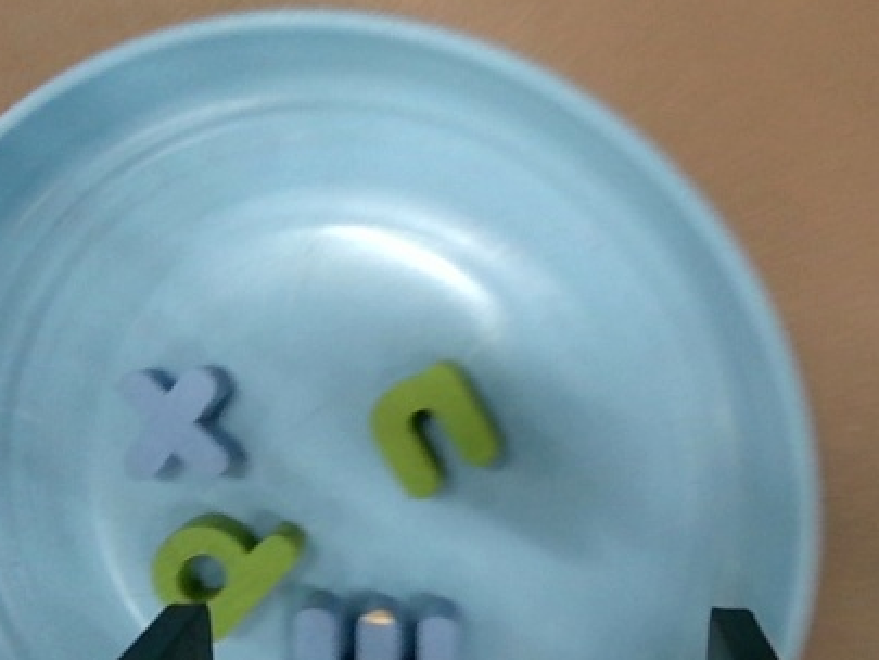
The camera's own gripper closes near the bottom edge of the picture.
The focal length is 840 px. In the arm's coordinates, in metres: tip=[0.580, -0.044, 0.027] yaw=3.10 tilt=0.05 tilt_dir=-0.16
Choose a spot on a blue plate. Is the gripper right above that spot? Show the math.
Blue plate: at (320, 207)
Going straight down, the gripper lands at: (473, 600)
Error right in the image ≈ -0.031 m
Error up in the image ≈ 0.089 m
Image right, in the arm's axes = (cos(yaw), sin(yaw)) = (cos(3.10), sin(3.10)) = (-0.999, 0.042)
Image up, in the arm's axes = (-sin(yaw), cos(yaw)) = (-0.042, -0.999)
Move = error right × image right + error up × image up = -0.031 × (-0.999, 0.042) + 0.089 × (-0.042, -0.999) = (0.027, -0.090) m
New position = tip + move = (0.580, -0.044) + (0.027, -0.090) = (0.607, -0.134) m
Distance to move = √(0.027² + (-0.090)²) = 0.094 m
Lined up (within 0.02 m)? 0.094 ≥ 0.02, so no
